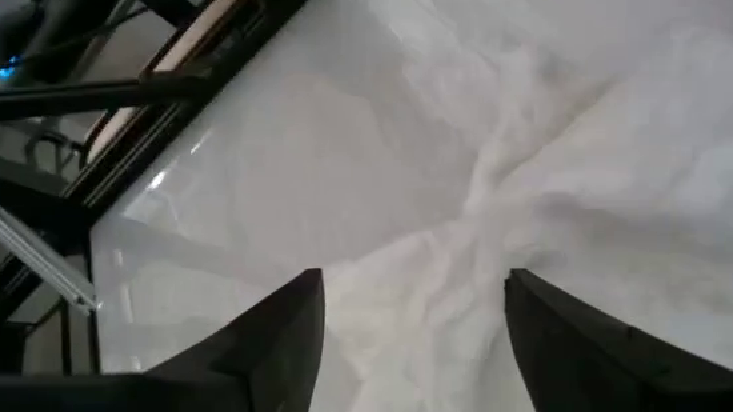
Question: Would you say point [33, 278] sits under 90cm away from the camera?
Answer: Yes.

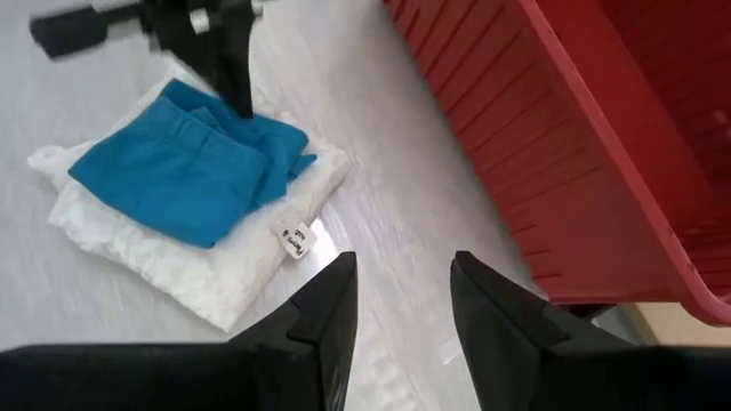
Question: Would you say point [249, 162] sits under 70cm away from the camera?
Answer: Yes.

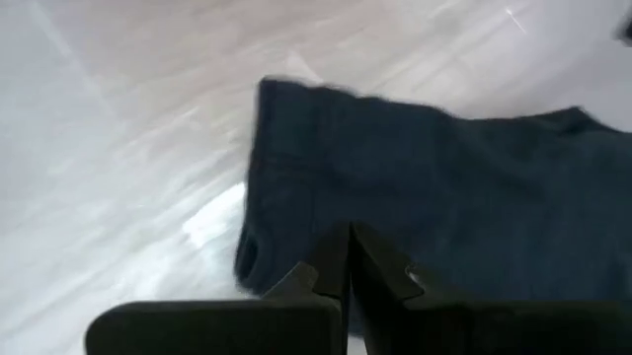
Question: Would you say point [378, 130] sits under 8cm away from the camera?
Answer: No.

